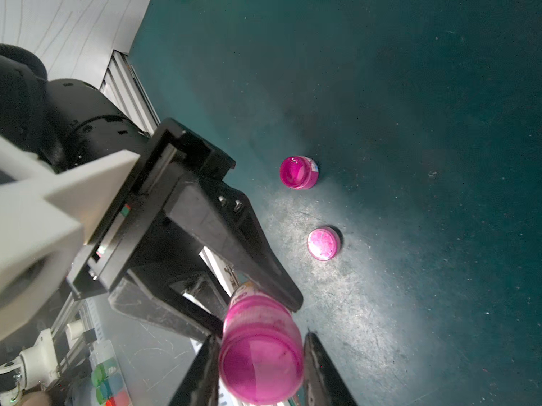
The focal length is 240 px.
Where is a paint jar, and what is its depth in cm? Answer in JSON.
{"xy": [260, 358], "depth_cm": 8.3}
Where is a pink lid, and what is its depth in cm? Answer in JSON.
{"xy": [322, 240], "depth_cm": 25.7}
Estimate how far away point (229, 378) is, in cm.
8.5
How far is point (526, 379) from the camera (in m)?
0.178
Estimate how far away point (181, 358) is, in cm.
42.0
